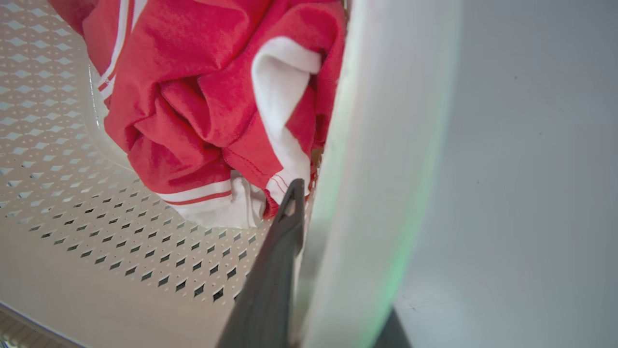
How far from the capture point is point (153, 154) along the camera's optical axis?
14.7cm

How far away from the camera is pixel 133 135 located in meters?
0.146

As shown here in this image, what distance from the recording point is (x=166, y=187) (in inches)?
6.01

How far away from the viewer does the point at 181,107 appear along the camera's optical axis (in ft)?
0.422

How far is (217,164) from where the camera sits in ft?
0.525

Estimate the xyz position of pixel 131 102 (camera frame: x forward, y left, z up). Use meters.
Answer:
(0.130, 0.097, 0.039)

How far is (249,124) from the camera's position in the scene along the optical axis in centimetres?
14.0

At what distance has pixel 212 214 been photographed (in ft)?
0.572

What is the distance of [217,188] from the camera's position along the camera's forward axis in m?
0.165

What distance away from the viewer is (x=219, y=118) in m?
0.131

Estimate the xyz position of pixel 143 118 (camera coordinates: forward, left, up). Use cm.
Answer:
(13.3, 9.2, 3.1)
